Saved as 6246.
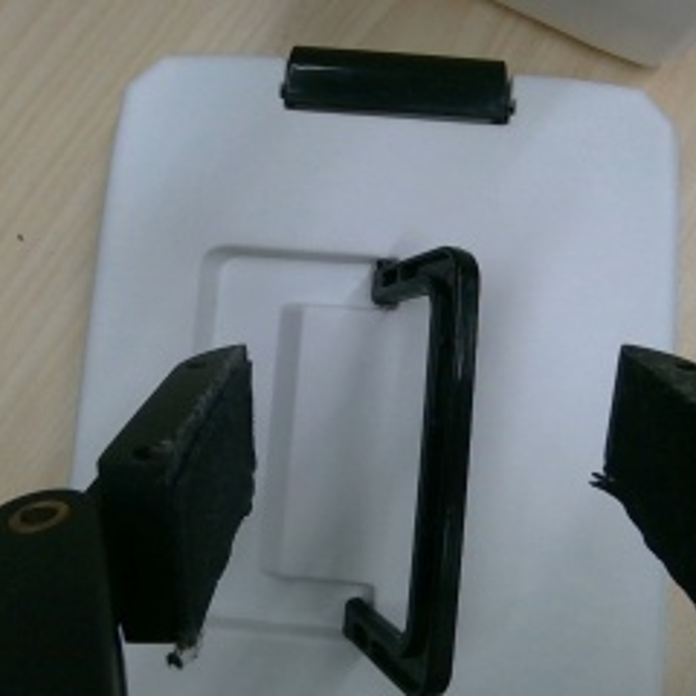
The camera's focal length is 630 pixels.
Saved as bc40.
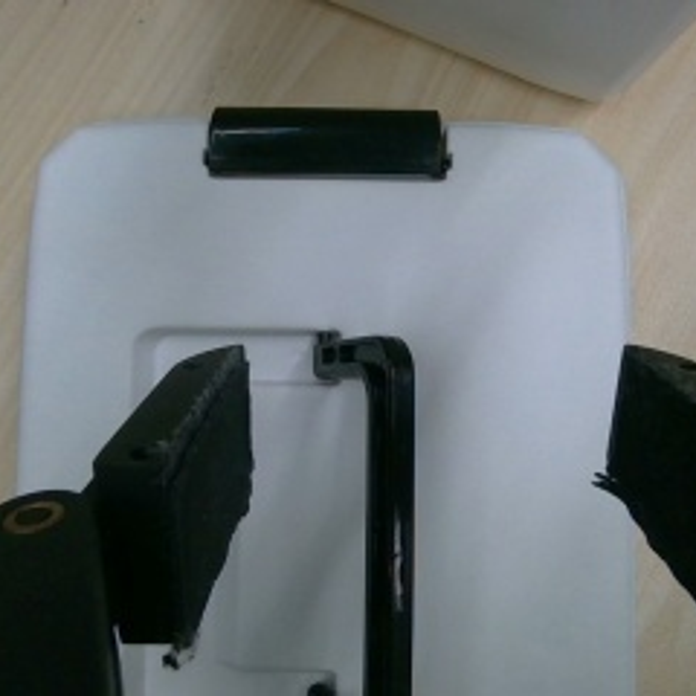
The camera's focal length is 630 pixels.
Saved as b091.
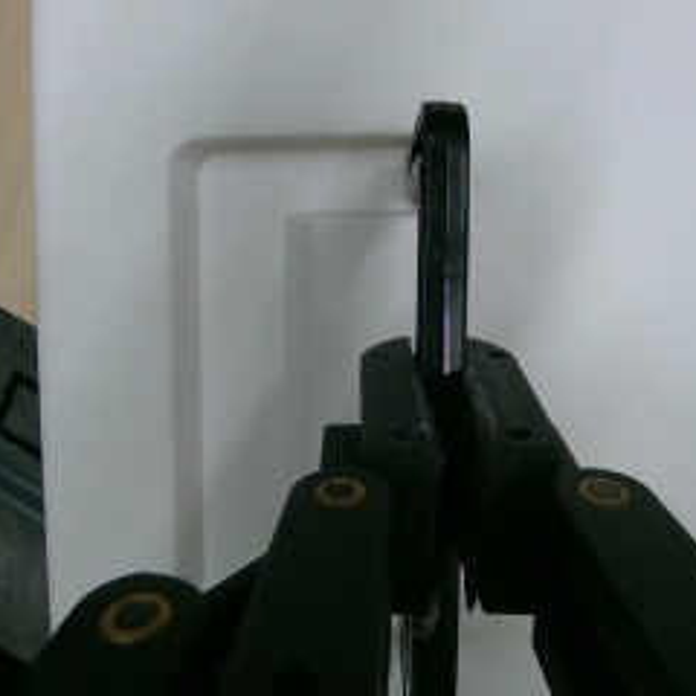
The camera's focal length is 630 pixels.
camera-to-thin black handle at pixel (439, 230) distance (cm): 9.4
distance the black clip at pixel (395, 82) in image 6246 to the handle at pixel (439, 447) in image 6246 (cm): 11.4
